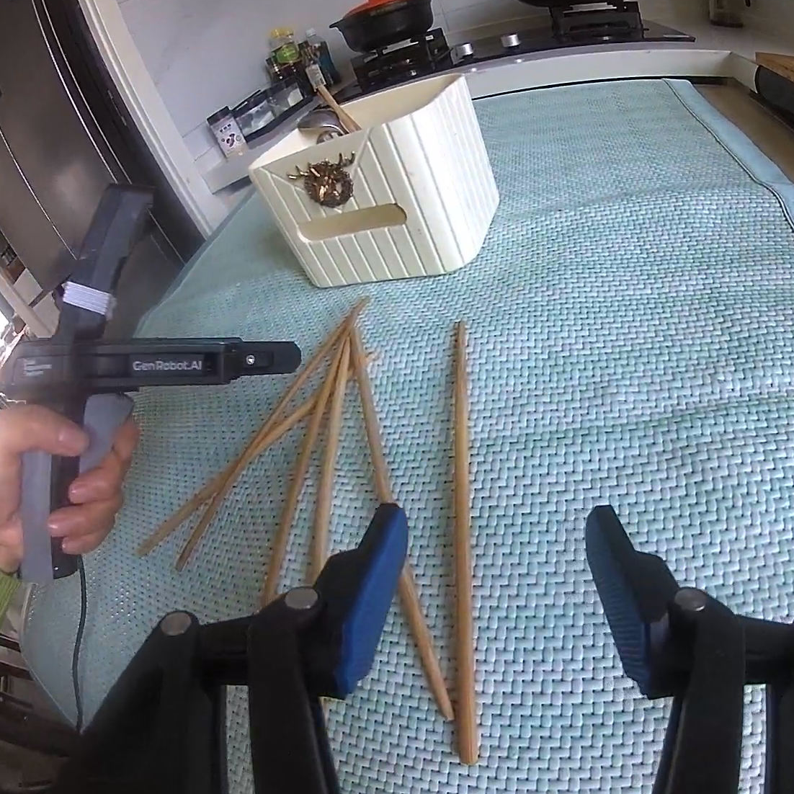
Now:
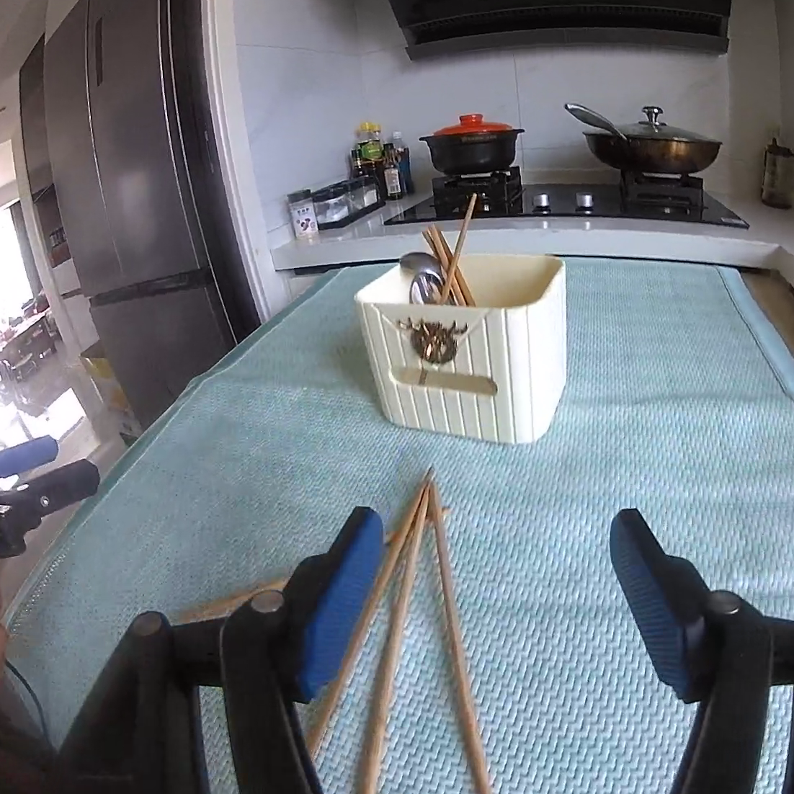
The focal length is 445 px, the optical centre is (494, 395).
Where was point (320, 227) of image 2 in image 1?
[247, 138]
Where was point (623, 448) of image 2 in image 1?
[568, 253]
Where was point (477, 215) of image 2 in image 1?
[403, 79]
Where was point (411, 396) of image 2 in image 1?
[326, 251]
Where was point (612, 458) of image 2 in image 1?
[555, 265]
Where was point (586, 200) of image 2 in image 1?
[513, 39]
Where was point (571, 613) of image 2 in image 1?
[519, 445]
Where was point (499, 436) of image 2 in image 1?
[426, 268]
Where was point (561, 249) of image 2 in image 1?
[491, 88]
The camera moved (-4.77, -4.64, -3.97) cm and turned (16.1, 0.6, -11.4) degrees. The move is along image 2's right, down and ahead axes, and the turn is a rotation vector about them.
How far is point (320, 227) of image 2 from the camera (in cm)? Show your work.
Match in image 1: (247, 138)
Lens distortion: too large to triangulate
Depth ≈ 93.3 cm
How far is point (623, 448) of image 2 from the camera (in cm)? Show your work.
Match in image 1: (568, 253)
Lens distortion: small
Corrected for the turn = (568, 253) rotated by (-16.1, -0.6, 11.4) degrees = (573, 398)
Shift in x = 573 - 623 = -50 px
Pixels from centre = 573 - 494 = 79 px
Depth = (focal length × move right - pixels from centre × move ahead) / shift = (445 × (-4.77) - 79 × (-3.97)) / (-50) = (-2122.65 - (-313.63)) / (-50) = -1809.02 / (-50) = 36.2 cm
